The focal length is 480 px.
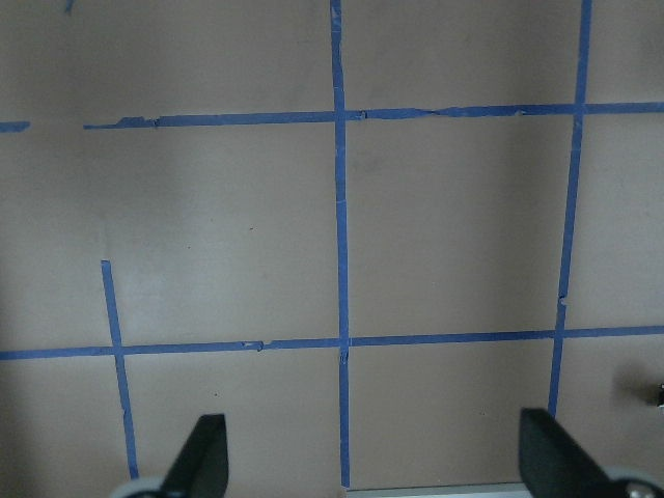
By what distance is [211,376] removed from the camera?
534 mm

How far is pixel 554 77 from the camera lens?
0.472m

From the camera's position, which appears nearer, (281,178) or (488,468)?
(281,178)

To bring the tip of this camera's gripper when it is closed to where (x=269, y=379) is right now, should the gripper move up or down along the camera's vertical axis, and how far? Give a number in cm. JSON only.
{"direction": "down", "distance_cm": 8.9}

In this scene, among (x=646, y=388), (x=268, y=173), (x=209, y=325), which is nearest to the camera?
(x=268, y=173)

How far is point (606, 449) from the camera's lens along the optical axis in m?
0.572

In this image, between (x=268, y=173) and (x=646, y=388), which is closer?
(x=268, y=173)

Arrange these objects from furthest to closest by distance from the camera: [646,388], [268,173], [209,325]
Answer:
[646,388], [209,325], [268,173]

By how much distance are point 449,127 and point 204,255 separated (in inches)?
11.14

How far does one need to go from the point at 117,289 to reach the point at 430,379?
0.355 m

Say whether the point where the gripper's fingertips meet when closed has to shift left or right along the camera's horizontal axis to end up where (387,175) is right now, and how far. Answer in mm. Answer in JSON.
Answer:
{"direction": "right", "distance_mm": 40}

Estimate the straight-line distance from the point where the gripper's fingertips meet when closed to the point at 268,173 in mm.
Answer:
361

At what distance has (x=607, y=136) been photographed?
0.487m

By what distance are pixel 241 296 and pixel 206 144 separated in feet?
0.528

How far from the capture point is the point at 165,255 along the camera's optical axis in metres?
0.500

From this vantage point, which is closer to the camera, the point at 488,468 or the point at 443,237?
the point at 443,237

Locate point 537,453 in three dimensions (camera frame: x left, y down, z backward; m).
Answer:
(-0.055, 0.057, -0.132)

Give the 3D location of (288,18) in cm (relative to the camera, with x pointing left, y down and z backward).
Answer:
(4.6, -21.5, -45.2)

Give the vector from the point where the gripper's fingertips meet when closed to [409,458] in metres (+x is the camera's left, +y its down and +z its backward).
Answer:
(-0.073, 0.190, -0.407)

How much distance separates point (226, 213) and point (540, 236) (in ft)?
1.082

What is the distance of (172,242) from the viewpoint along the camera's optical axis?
49.7cm

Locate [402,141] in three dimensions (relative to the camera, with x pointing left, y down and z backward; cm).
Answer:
(-6.4, -10.5, -48.2)

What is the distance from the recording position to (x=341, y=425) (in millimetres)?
554

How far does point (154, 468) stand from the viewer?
55.8 cm

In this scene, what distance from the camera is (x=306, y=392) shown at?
1.779 feet

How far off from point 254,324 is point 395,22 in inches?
13.31

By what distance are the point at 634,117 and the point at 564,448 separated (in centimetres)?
47.4
